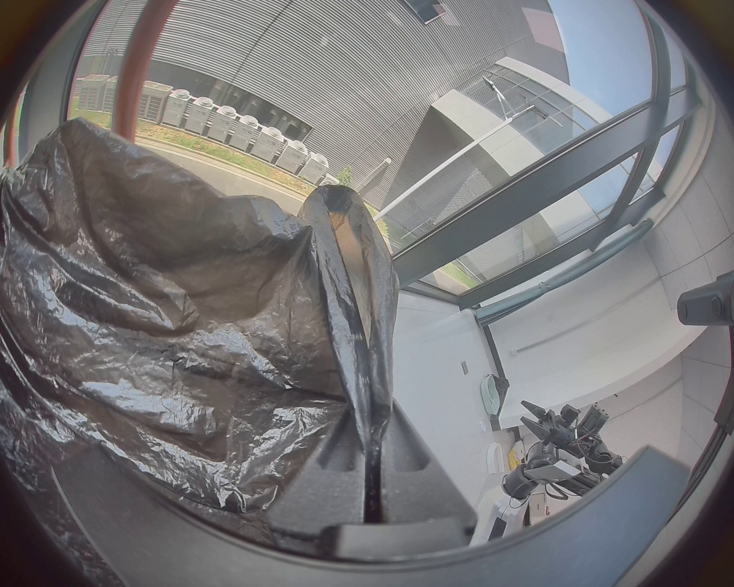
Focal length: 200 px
In this image, the depth of point (475, 315) is roughly 2729 millimeters.
The estimated distance from point (475, 315) to point (376, 196) is 2680 millimeters.
From where the picture was taken, point (448, 339) is about 1592 millimeters away.
The distance between the lens and point (422, 198) is 728 millimeters.
